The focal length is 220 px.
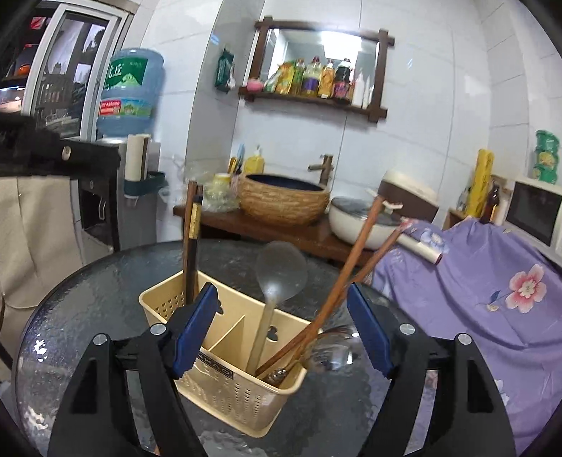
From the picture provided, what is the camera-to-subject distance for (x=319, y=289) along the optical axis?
0.491m

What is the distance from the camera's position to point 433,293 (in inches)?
22.04

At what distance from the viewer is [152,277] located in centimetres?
40.4

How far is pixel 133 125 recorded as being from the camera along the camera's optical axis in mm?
679

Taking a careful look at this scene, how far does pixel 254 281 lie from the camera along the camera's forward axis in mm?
476

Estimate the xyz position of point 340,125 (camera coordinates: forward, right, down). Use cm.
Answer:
(101.0, 30.3, -52.6)

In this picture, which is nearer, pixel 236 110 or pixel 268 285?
pixel 268 285

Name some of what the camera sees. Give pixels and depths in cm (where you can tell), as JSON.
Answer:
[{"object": "beige utensil caddy", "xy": [224, 385], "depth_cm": 13.3}, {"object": "dark glass round table", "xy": [85, 317]}, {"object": "translucent spoon", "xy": [278, 278], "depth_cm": 13.7}]

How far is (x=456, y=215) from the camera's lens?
90.5 cm

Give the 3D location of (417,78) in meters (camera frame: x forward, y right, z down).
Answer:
(0.805, 0.737, -0.805)

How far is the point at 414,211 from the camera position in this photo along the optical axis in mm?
816

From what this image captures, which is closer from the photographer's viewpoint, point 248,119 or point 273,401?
point 273,401

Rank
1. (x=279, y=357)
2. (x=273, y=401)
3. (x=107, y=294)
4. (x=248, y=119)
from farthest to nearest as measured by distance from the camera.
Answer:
1. (x=248, y=119)
2. (x=107, y=294)
3. (x=279, y=357)
4. (x=273, y=401)

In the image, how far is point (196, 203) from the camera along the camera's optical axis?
194mm

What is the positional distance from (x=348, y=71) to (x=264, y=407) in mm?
1163

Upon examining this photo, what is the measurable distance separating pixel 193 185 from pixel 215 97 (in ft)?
2.989

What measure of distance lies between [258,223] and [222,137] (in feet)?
1.839

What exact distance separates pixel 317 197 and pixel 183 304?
665mm
